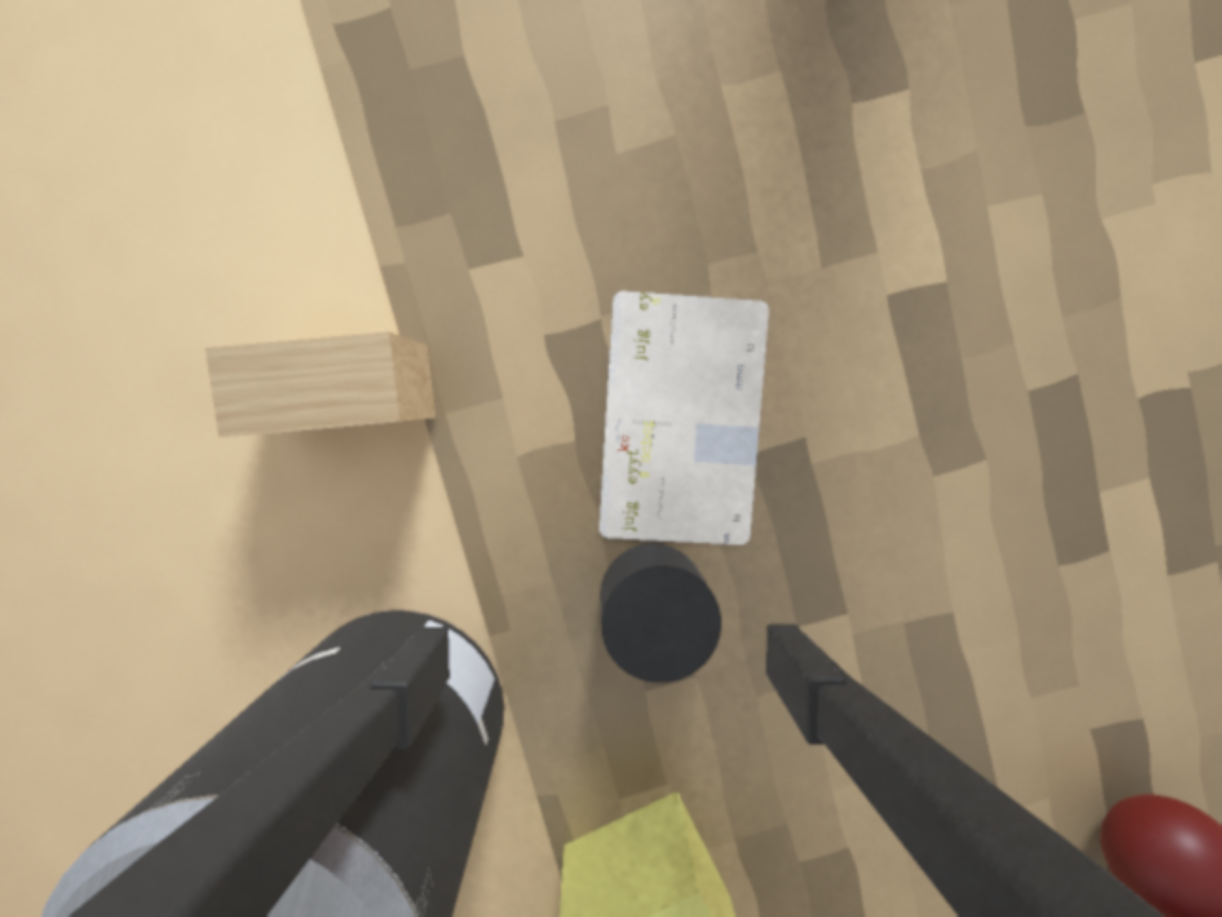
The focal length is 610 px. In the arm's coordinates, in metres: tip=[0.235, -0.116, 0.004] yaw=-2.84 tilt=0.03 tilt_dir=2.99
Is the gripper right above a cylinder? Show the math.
Cylinder: at (657, 614)
Spot straight below the gripper: (605, 607)
Error right in the image ≈ 0.017 m
Error up in the image ≈ -0.002 m
Image right, in the arm's axes = (cos(yaw), sin(yaw)) = (cos(-2.84), sin(-2.84)) = (-0.955, -0.297)
Image up, in the arm's axes = (-sin(yaw), cos(yaw)) = (0.297, -0.955)
Move = error right × image right + error up × image up = 0.017 × (-0.955, -0.297) + (-0.002) × (0.297, -0.955) = (-0.017, -0.003) m
Target = tip + move = (0.235, -0.116) + (-0.017, -0.003) = (0.218, -0.119) m
Length of the move = √((-0.017)² + (-0.003)²) = 0.017 m
Lined up (within 0.02 m)? 0.017 < 0.02, so yes
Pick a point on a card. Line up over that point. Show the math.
Card: at (682, 417)
Spot straight below the gripper: (605, 607)
Error right in the image ≈ 0.029 m
Error up in the image ≈ 0.058 m
Image right, in the arm's axes = (cos(yaw), sin(yaw)) = (cos(-2.84), sin(-2.84)) = (-0.955, -0.297)
Image up, in the arm's axes = (-sin(yaw), cos(yaw)) = (0.297, -0.955)
Move = error right × image right + error up × image up = 0.029 × (-0.955, -0.297) + 0.058 × (0.297, -0.955) = (-0.010, -0.064) m
Target = tip + move = (0.235, -0.116) + (-0.010, -0.064) = (0.225, -0.180) m
Length of the move = √((-0.010)² + (-0.064)²) = 0.065 m
Lined up to begin with (within 0.02 m)? 0.065 ≥ 0.02, so no
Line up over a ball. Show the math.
Ball: at (1165, 854)
Spot straight below the gripper: (605, 607)
Error right in the image ≈ 0.186 m
Error up in the image ≈ -0.087 m
Image right, in the arm's axes = (cos(yaw), sin(yaw)) = (cos(-2.84), sin(-2.84)) = (-0.955, -0.297)
Image up, in the arm's axes = (-sin(yaw), cos(yaw)) = (0.297, -0.955)
Move = error right × image right + error up × image up = 0.186 × (-0.955, -0.297) + (-0.087) × (0.297, -0.955) = (-0.203, 0.028) m
Target = tip + move = (0.235, -0.116) + (-0.203, 0.028) = (0.032, -0.088) m
Length of the move = √((-0.203)² + 0.028²) = 0.205 m
Lined up to begin with (within 0.02 m)? 0.205 ≥ 0.02, so no
